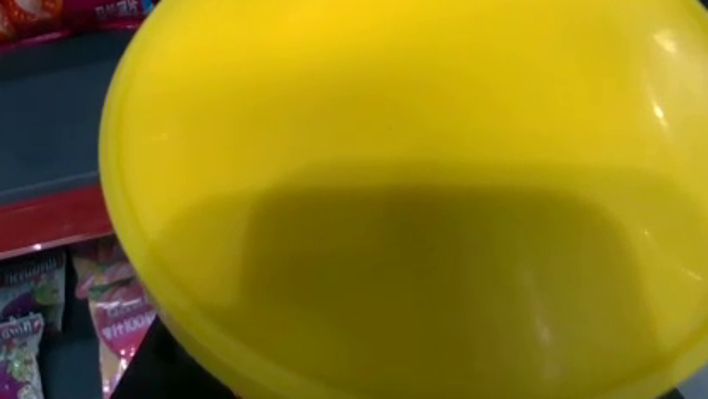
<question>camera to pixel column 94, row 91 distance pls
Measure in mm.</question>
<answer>Approximately 452 millimeters.</answer>
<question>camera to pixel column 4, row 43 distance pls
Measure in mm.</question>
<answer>Approximately 484 millimeters.</answer>
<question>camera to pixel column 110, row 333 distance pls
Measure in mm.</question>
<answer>Approximately 716 millimeters.</answer>
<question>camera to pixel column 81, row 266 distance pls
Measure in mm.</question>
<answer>Approximately 795 millimeters.</answer>
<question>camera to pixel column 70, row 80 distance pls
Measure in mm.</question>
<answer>Approximately 463 millimeters.</answer>
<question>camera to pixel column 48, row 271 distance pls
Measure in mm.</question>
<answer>Approximately 788 millimeters.</answer>
